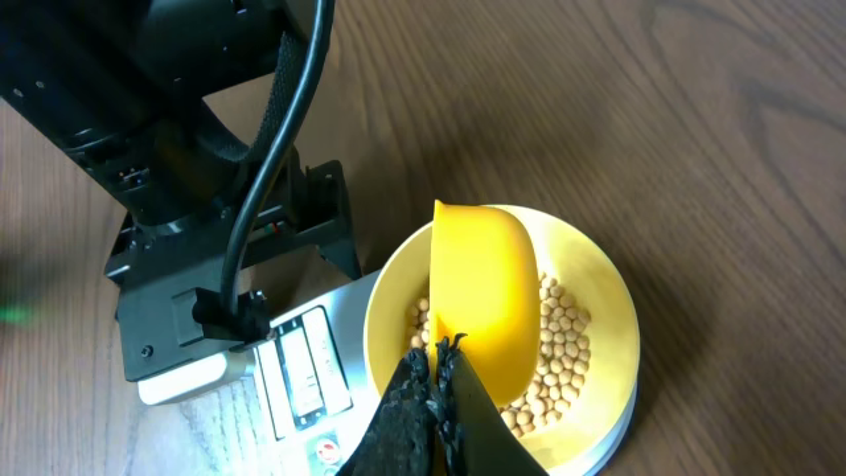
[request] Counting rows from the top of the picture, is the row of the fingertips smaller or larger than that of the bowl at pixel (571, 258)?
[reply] Larger.
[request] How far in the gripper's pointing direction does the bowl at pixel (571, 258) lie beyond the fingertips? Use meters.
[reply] 0.108 meters.
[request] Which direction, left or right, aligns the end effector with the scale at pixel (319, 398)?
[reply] Left.
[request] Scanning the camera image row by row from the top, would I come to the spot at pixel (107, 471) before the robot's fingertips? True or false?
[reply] False.
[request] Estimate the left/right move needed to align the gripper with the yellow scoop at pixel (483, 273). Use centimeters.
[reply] Right by 1.7 centimeters.
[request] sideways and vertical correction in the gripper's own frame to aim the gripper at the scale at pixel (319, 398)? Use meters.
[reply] Left by 0.061 meters / down by 0.126 meters.
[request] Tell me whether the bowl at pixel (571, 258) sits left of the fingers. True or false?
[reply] False.
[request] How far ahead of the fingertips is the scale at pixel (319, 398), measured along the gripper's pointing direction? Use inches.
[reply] 4.8 inches.
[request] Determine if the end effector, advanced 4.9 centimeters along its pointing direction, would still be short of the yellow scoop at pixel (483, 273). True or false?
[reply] False.
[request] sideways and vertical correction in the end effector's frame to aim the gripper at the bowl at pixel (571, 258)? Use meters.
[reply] Right by 0.071 meters / down by 0.022 meters.
